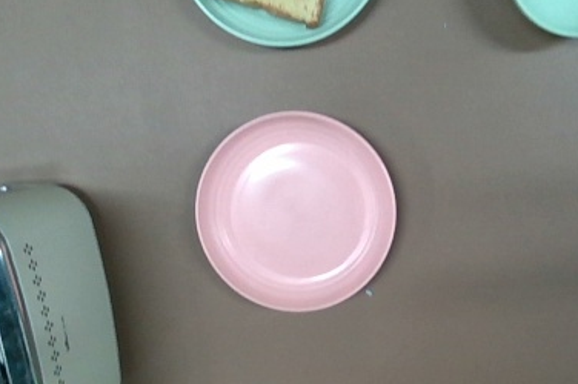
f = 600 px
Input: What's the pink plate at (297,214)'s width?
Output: ~20.0 centimeters
